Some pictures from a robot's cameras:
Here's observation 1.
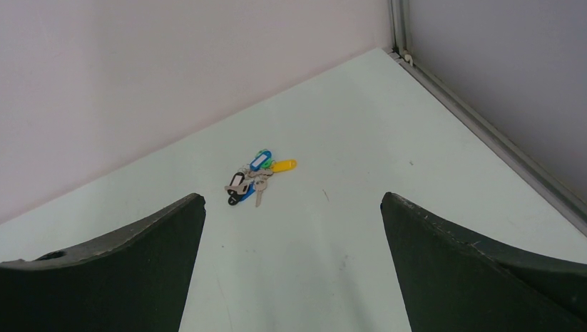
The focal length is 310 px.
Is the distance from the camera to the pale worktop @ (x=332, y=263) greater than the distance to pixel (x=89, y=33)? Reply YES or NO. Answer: NO.
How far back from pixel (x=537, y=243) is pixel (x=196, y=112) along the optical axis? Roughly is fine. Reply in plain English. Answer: The extra depth of pixel (x=196, y=112) over pixel (x=537, y=243) is 34 cm.
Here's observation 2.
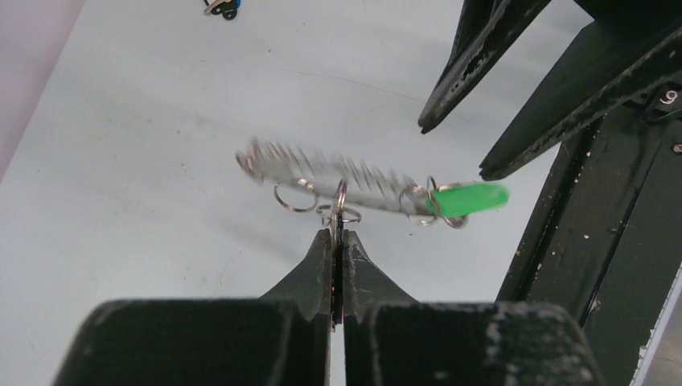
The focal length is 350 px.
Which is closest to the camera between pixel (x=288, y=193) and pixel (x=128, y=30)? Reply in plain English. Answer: Out of pixel (x=288, y=193) and pixel (x=128, y=30), closest to the camera is pixel (x=288, y=193).
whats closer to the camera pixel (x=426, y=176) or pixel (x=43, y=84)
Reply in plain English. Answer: Between pixel (x=426, y=176) and pixel (x=43, y=84), the one closer to the camera is pixel (x=426, y=176).
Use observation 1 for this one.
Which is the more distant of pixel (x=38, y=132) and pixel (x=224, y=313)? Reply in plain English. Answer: Comparing pixel (x=38, y=132) with pixel (x=224, y=313), the object at greater depth is pixel (x=38, y=132).
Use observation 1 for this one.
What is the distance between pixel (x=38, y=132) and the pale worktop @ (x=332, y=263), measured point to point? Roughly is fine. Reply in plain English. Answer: The pale worktop @ (x=332, y=263) lies at a distance from pixel (x=38, y=132) of about 64 cm.
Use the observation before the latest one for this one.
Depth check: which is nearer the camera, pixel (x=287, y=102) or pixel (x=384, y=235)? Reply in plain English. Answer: Between pixel (x=287, y=102) and pixel (x=384, y=235), the one closer to the camera is pixel (x=384, y=235).
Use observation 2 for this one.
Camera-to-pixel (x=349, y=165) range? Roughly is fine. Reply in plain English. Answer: Along the camera's viewing axis, pixel (x=349, y=165) is 43 cm out.
